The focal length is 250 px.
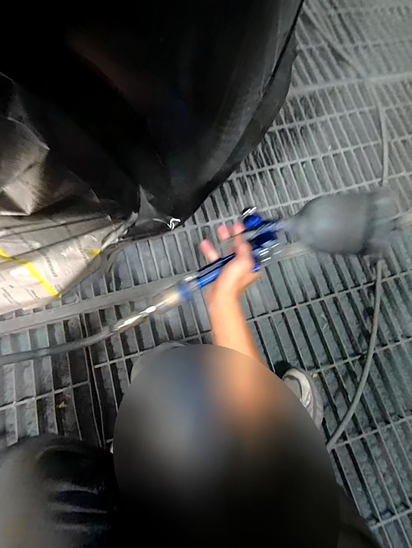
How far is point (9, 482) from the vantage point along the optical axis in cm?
28.0

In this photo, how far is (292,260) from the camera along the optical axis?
80.2 cm

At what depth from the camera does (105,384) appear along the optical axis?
69.6 centimetres

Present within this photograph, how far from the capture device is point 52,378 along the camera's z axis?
0.68m

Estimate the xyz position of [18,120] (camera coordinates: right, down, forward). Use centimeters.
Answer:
(-19.3, -15.8, 26.2)

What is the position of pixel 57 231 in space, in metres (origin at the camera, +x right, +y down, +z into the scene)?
(-0.278, -0.079, 0.475)

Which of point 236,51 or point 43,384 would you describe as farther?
point 43,384

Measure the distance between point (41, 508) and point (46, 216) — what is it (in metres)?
0.38

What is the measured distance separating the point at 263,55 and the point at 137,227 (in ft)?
1.30

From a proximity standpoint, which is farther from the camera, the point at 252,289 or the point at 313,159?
the point at 313,159

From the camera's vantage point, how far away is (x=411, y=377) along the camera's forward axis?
72.3cm

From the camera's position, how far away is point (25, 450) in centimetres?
30.7

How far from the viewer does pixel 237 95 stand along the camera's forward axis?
454mm

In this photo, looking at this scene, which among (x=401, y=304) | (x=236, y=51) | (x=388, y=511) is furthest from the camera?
(x=401, y=304)

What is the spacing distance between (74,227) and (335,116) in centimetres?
92.8

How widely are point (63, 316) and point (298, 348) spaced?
672 mm

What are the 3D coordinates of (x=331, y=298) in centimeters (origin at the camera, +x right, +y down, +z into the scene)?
(37.9, 7.4, 77.2)

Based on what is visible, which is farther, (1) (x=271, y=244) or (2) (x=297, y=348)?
(2) (x=297, y=348)

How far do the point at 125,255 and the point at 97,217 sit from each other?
304 millimetres

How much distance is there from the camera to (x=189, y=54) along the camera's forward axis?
1.252 feet

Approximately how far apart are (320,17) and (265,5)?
3.220 ft

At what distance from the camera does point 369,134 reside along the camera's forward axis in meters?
0.88

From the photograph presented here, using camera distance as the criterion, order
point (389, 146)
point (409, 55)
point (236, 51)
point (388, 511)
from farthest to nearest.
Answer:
1. point (409, 55)
2. point (389, 146)
3. point (388, 511)
4. point (236, 51)
